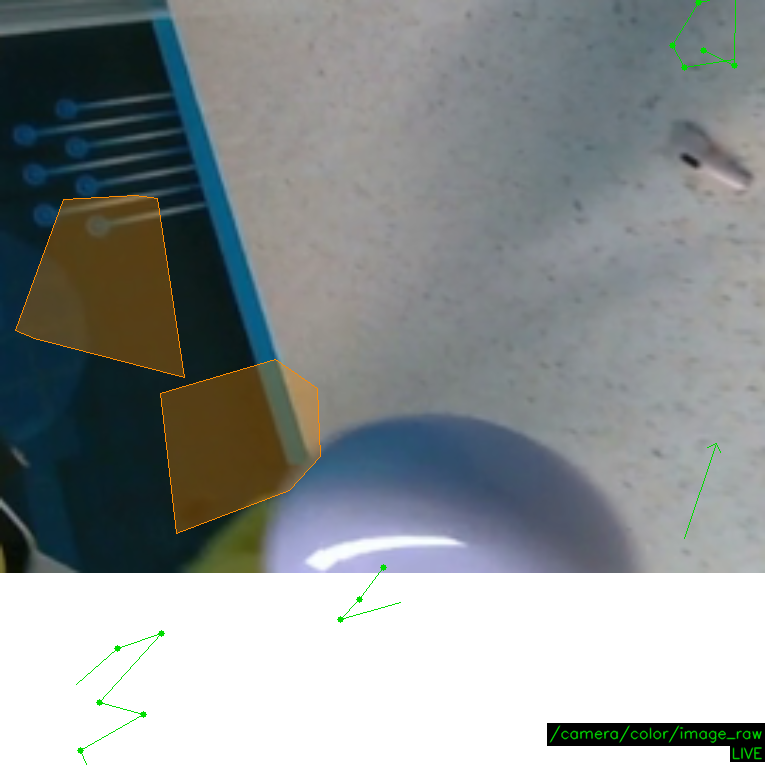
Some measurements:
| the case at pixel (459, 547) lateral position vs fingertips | 0.2 inches right |
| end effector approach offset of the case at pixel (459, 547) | 0.3 inches |
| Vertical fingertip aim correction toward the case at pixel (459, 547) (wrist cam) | Down |
